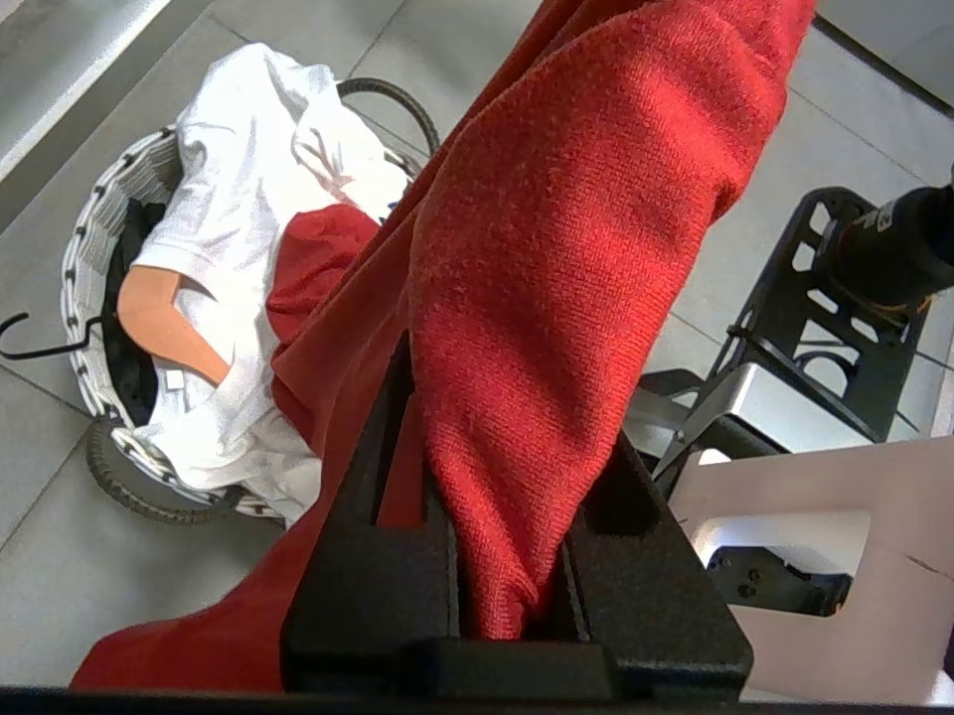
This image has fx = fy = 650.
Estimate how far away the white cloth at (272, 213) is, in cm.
59.2
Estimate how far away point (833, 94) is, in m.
1.362
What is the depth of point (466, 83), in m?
1.131
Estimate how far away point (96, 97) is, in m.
0.875
